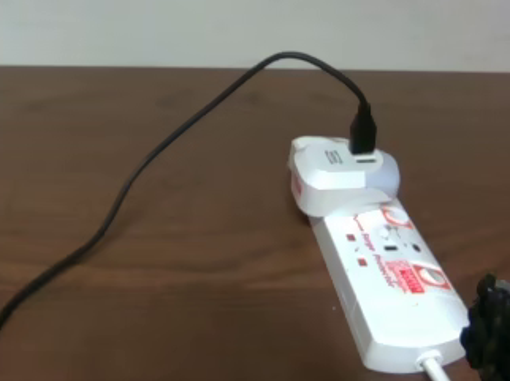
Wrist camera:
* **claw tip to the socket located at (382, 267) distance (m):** 0.24
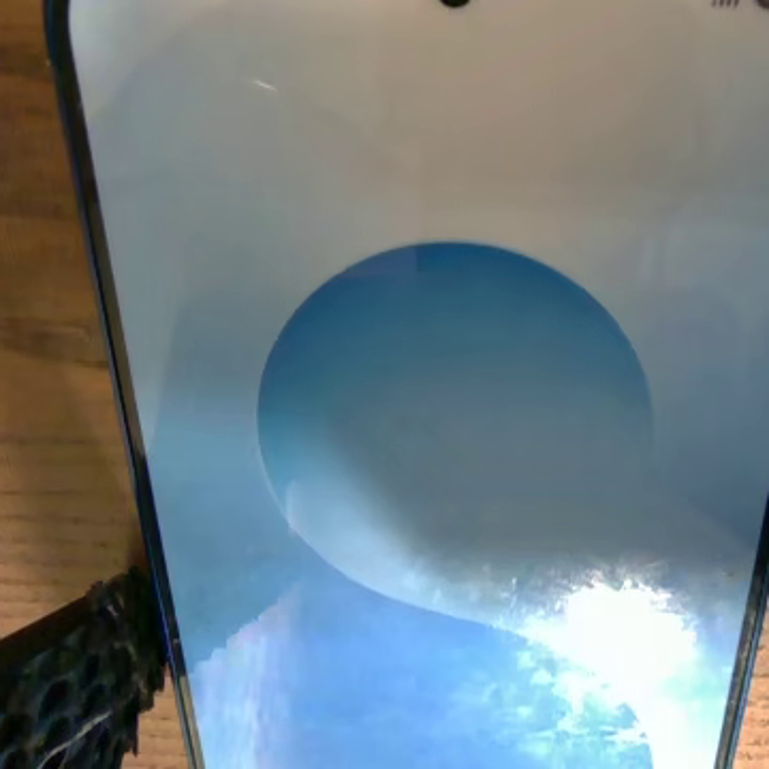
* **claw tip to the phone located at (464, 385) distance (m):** 0.04
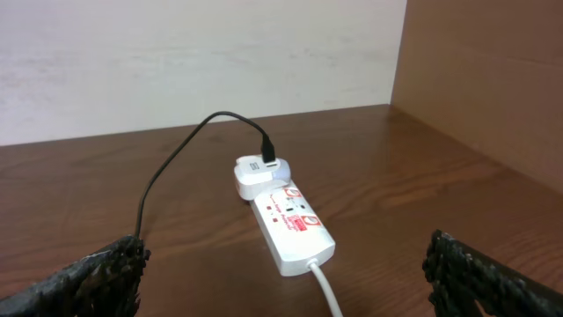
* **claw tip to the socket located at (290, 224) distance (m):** 0.22
